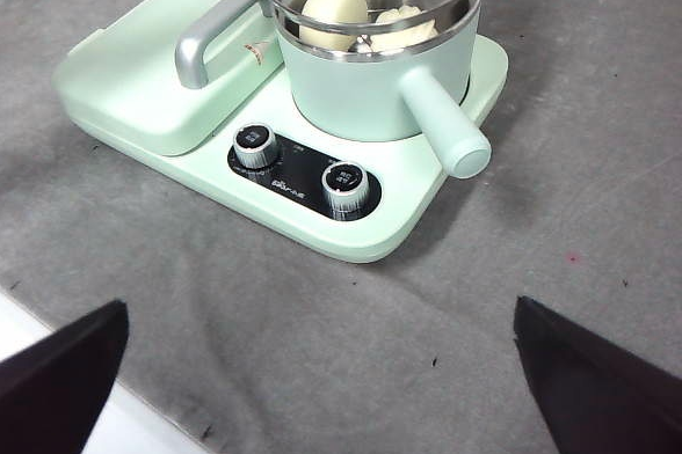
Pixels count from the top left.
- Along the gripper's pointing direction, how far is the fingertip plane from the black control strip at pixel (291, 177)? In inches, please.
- About 10.8 inches along the axis.
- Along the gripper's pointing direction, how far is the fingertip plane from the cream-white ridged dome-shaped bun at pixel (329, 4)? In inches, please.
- About 12.9 inches along the axis.
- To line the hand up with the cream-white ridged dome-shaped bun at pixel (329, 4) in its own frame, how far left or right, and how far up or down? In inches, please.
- Aligning the claw with the cream-white ridged dome-shaped bun at pixel (329, 4) in the end effector's frame takes 0.3 inches right and 2.4 inches up.
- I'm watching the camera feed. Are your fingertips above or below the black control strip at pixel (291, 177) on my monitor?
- In the picture, the fingertips are below the black control strip at pixel (291, 177).
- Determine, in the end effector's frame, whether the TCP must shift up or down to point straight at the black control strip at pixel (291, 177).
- In the end effector's frame, pointing straight at the black control strip at pixel (291, 177) requires the gripper to move down.
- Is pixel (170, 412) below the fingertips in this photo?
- Yes.
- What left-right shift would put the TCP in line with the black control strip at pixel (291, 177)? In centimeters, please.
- Roughly 2.2 centimeters left for the black control strip at pixel (291, 177).
